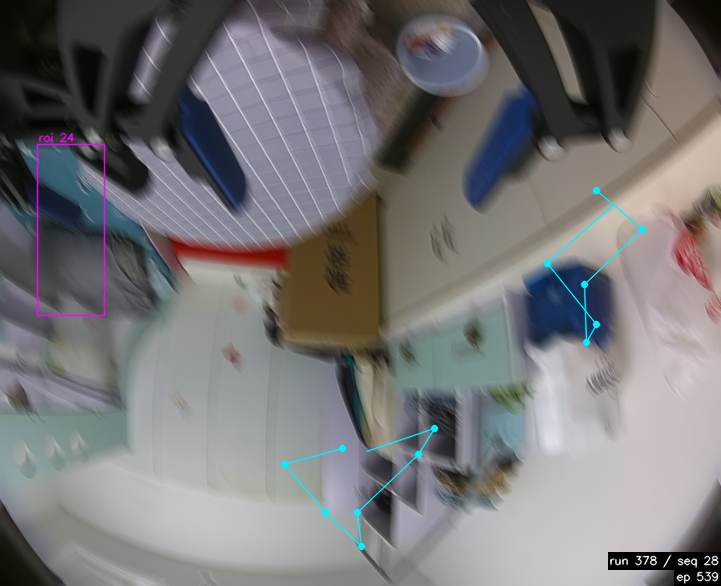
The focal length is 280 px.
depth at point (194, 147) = 66 millimetres.
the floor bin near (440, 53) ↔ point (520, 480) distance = 1666 millimetres.
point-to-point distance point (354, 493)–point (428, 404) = 1030 millimetres.
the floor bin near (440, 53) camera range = 675 millimetres.
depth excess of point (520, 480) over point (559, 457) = 122 millimetres.
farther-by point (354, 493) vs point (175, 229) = 895 millimetres.
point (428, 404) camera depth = 1031 millimetres.
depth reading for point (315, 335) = 1134 millimetres.
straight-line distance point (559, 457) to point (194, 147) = 1203 millimetres.
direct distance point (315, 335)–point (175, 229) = 722 millimetres.
